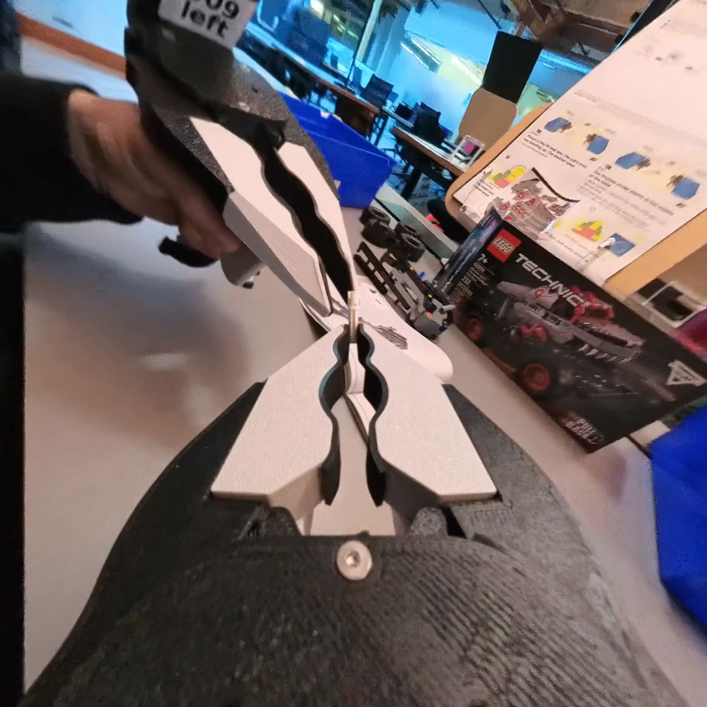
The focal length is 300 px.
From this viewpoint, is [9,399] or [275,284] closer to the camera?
[9,399]

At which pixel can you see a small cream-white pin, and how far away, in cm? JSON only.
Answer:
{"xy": [353, 306], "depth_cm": 13.8}

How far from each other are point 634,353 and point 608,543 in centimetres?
18.2

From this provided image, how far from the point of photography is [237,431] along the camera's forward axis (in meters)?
0.078

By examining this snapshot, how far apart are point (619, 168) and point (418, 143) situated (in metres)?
1.901

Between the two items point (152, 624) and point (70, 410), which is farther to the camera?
point (70, 410)

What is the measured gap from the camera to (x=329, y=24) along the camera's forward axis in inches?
184.86

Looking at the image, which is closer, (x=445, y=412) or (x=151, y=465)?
(x=445, y=412)

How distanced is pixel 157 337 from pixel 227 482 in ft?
0.609

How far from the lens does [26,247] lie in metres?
0.213

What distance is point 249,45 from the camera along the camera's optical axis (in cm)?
344.9

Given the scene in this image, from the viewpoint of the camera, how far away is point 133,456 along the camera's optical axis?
156mm

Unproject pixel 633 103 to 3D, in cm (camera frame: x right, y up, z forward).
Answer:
(41.1, 36.7, 43.5)

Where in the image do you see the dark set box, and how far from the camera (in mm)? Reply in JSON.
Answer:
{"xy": [566, 337], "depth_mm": 338}

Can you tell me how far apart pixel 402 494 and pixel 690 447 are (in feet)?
1.607

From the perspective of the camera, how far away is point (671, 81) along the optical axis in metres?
0.421

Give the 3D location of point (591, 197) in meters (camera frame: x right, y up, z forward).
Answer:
(0.347, 0.227, 0.432)

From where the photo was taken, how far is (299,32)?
163.42 inches

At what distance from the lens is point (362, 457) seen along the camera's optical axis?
21.4 centimetres
